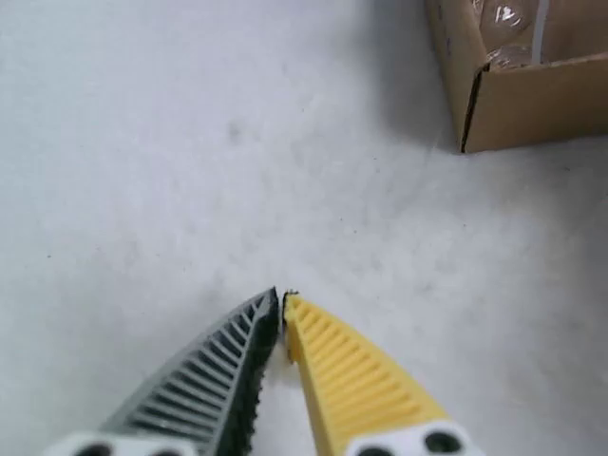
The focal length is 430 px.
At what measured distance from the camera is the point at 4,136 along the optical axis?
25.3 centimetres

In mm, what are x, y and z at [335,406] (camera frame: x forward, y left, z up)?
(89, -6, -37)

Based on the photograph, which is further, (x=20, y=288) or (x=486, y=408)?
(x=20, y=288)

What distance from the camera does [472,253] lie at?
16.9 cm

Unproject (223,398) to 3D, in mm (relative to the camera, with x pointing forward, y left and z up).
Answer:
(91, 17, -36)

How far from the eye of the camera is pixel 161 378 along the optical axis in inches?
3.70

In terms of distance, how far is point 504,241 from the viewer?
0.17 m

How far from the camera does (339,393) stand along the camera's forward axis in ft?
0.30

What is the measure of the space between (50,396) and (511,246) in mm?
196

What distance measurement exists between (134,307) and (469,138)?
0.521 ft

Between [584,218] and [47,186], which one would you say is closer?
[584,218]

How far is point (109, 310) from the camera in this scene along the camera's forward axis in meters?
0.19

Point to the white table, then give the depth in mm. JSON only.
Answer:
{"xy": [191, 142], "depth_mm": 223}

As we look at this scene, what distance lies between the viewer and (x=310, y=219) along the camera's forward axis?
190 millimetres

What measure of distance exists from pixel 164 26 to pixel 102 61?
4.4 centimetres

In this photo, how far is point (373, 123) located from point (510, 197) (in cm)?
7.0

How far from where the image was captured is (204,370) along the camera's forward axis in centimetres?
9.7
